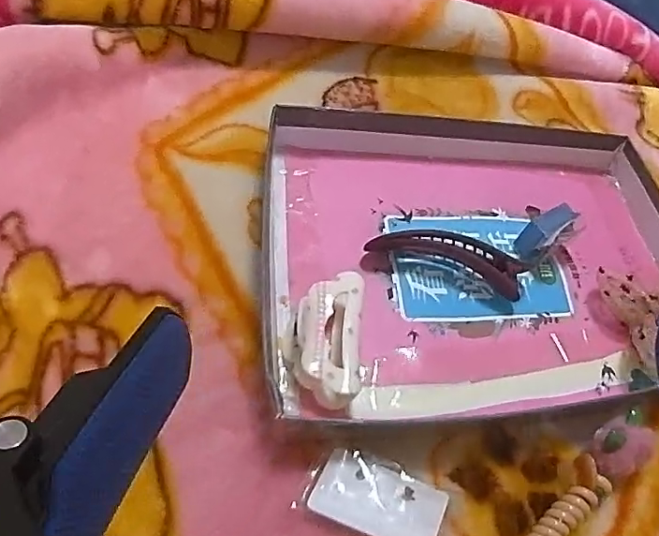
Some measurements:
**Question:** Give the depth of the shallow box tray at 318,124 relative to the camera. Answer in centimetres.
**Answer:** 40.8 centimetres

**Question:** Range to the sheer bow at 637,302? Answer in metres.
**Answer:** 0.354 metres

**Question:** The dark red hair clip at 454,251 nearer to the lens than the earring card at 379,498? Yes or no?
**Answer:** no

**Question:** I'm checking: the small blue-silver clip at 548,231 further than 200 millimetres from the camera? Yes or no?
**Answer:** yes

